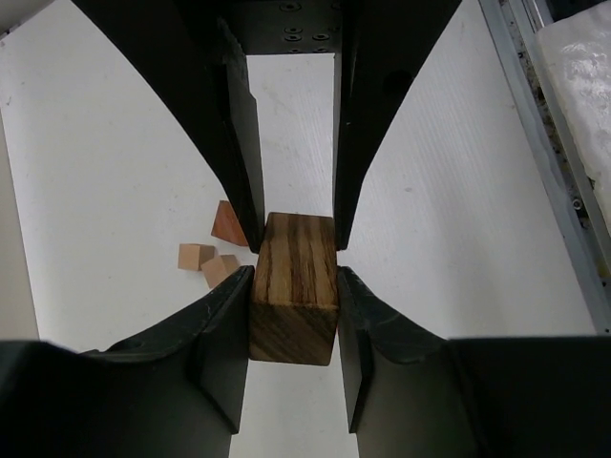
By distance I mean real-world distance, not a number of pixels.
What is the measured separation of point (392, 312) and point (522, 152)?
32.1 cm

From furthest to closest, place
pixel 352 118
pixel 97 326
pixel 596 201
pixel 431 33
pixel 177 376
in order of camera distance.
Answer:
1. pixel 97 326
2. pixel 596 201
3. pixel 352 118
4. pixel 431 33
5. pixel 177 376

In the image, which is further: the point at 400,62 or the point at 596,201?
the point at 596,201

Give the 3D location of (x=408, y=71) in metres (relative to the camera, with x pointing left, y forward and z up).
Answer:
(-0.025, 0.093, 0.041)

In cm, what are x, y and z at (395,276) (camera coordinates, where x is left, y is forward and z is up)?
(-8.9, 38.1, -4.3)

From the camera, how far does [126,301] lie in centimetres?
50.3

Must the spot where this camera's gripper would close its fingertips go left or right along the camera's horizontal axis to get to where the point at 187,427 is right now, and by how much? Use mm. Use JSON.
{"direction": "left", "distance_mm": 17}

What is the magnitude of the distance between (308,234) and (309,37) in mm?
73

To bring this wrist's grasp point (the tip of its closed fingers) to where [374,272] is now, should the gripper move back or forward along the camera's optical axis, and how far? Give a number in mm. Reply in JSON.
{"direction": "forward", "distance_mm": 240}

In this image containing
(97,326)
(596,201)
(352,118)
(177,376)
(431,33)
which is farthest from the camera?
(97,326)

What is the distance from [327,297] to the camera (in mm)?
125

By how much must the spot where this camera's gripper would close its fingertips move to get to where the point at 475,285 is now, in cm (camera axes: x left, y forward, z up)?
(-16.6, 20.6, -3.3)

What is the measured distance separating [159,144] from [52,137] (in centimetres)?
20.9

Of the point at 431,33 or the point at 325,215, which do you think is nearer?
the point at 431,33

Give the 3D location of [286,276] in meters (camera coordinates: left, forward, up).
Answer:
(0.007, 0.132, -0.015)

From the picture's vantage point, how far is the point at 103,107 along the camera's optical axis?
0.529 meters

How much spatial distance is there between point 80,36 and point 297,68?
365 mm

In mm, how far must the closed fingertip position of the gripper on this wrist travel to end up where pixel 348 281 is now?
32

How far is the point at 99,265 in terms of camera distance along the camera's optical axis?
0.522 metres

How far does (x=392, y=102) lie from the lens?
102 mm

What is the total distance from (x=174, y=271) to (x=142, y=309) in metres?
0.073

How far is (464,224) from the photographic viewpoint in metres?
0.360

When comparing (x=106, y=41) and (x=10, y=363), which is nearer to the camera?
(x=10, y=363)

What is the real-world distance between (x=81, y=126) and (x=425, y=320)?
1.771ft

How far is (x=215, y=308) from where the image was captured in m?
0.099

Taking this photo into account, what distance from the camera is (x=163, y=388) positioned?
5.7 centimetres

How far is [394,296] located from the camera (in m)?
0.381
